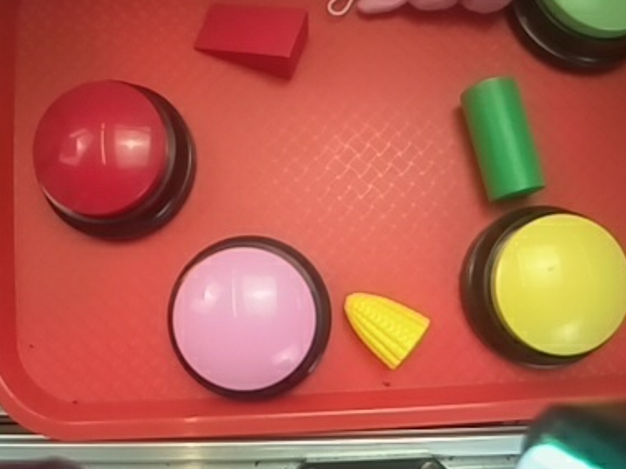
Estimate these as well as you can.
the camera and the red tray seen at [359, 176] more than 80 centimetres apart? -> no
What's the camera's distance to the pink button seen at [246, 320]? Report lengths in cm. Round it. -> The camera is 26 centimetres from the pink button seen at [246, 320].
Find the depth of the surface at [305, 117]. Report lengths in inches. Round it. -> Estimated at 12 inches.
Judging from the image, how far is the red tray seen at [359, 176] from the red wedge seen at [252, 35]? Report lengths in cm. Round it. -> I get 10 centimetres.
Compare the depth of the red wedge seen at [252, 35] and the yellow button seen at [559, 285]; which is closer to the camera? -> The yellow button.
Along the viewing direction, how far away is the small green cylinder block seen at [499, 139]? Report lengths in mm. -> 283 millimetres.
